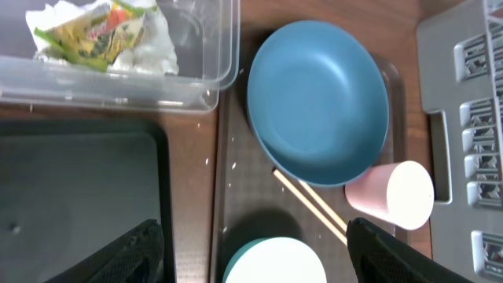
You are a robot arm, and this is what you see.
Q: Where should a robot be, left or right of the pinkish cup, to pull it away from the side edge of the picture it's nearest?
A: left
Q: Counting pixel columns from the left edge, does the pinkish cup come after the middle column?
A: yes
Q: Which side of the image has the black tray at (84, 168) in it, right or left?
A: left
